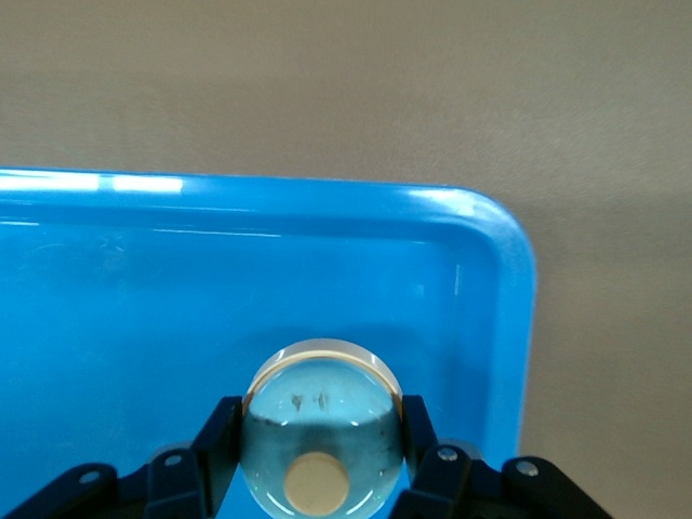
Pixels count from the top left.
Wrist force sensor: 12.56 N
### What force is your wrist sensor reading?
My wrist force sensor is reading 12.56 N.

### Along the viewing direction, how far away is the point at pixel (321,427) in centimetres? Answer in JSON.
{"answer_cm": 12.9}

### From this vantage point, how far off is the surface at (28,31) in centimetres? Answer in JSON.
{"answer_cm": 18.4}

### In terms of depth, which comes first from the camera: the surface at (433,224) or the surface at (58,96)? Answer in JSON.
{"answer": "surface at (433,224)"}

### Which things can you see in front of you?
I can see a blue tray, a shiny round object with a beige disc on it, two black gripper fingers and a plain brownish surface.

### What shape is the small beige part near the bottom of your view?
The beige part is round, like a disc.

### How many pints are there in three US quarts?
There are six pints in three US quarts.

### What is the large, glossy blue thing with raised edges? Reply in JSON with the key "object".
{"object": "tray"}

